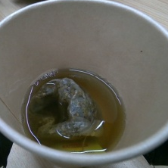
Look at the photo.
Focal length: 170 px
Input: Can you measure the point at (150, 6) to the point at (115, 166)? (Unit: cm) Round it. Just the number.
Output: 21
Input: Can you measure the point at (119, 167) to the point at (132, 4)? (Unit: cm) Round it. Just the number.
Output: 21
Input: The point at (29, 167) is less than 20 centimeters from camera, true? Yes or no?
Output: yes
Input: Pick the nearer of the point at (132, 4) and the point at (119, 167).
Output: point at (119, 167)
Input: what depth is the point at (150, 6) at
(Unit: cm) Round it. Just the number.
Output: 24
